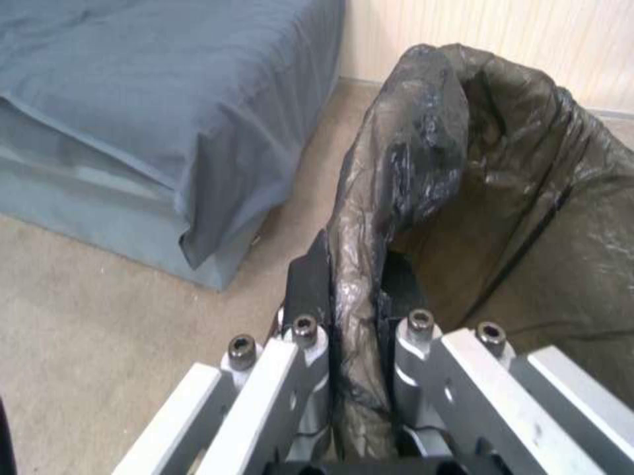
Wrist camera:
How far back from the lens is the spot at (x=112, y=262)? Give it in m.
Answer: 0.672m
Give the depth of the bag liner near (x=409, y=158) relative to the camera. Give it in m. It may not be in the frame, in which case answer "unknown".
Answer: 0.126m
